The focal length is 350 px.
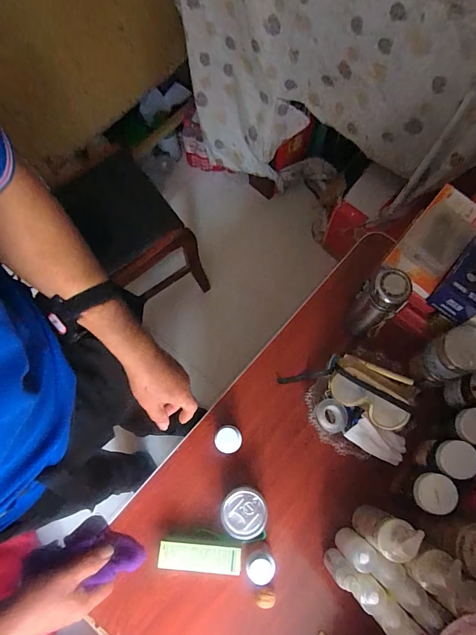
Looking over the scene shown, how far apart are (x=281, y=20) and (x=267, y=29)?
0.201 ft

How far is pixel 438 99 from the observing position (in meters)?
1.019

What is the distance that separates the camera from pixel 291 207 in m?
1.794

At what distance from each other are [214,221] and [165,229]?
0.747 m

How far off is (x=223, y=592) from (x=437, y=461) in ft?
1.512

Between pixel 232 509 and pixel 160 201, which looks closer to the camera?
pixel 232 509

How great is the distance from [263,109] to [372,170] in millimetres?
479

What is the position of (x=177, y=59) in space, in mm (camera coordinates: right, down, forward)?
(-221, -942, 1491)

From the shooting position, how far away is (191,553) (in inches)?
22.09

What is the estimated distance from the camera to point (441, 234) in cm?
63.7

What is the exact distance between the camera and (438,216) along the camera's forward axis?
659 mm

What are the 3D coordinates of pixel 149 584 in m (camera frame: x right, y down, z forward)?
(-0.166, 0.507, 0.589)

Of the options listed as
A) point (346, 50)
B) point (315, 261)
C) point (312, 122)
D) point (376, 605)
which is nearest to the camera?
point (376, 605)

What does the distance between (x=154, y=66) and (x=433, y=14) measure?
97.6 centimetres

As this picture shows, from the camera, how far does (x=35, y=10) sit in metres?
1.271

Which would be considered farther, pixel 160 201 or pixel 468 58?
pixel 160 201

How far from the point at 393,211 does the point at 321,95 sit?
45.7cm

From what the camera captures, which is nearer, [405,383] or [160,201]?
[405,383]

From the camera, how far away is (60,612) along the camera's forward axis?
13.98 inches

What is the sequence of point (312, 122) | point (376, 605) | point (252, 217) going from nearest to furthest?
point (376, 605) < point (312, 122) < point (252, 217)

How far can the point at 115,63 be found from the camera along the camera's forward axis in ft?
4.670

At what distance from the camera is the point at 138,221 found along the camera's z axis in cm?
119.6

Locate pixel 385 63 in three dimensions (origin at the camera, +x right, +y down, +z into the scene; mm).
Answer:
(412, -679, 1067)
